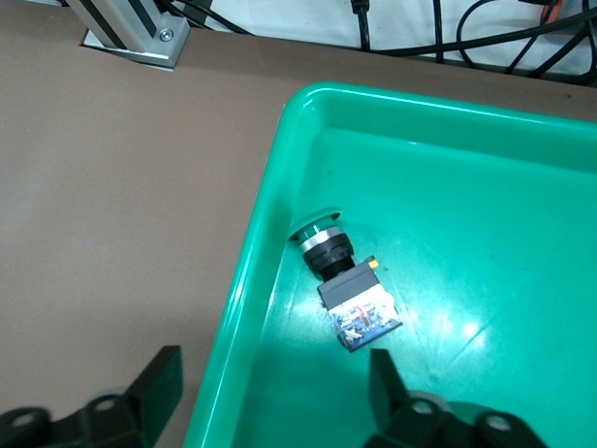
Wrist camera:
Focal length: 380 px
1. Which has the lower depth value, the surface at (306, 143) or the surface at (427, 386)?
The surface at (427, 386).
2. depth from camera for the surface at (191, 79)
Approx. 11.5 inches.
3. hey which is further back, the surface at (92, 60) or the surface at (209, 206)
The surface at (92, 60).
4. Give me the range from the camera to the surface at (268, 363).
Approx. 8.9 inches.
